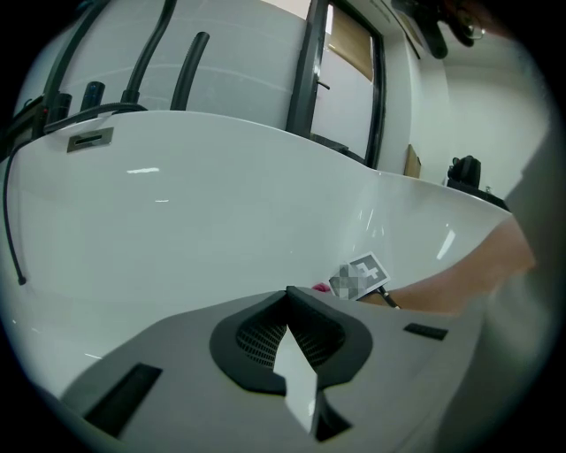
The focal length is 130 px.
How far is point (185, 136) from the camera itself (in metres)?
0.142

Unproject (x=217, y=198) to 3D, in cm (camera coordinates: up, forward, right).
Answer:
(4.1, 18.9, -9.9)

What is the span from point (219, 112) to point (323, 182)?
2.100 ft

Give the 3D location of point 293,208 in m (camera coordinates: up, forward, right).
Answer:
(0.033, 0.258, 0.019)

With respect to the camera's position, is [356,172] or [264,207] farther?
[356,172]

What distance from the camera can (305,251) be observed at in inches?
11.73

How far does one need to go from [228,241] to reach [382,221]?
419mm

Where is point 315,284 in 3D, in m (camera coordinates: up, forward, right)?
(-0.161, 0.340, 0.086)

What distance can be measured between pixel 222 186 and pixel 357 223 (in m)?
0.372

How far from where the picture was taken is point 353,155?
0.972m

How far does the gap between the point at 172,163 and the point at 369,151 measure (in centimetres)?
142.4

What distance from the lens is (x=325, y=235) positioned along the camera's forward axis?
319 mm

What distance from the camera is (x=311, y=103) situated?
0.631 m

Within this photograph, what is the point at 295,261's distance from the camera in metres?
0.290

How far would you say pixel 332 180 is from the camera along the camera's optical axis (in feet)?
0.966

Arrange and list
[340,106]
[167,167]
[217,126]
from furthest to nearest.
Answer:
[340,106] → [217,126] → [167,167]

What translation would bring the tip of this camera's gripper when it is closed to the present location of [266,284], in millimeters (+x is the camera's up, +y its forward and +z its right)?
(-70, 153, -43)

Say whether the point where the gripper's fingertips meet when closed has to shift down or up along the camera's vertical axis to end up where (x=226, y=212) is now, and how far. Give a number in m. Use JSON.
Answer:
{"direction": "up", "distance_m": 0.073}

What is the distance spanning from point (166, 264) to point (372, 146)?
1.539 meters

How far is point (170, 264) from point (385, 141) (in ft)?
5.216

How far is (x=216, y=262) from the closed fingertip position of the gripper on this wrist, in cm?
15.4

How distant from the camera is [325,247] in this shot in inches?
13.00

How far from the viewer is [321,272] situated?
34.2 centimetres

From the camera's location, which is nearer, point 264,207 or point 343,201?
point 264,207

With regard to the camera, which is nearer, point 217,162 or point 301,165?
point 217,162

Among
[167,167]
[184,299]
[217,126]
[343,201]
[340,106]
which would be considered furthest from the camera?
[340,106]

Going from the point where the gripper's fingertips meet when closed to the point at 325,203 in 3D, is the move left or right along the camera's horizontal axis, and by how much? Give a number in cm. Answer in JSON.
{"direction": "right", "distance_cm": 8.7}
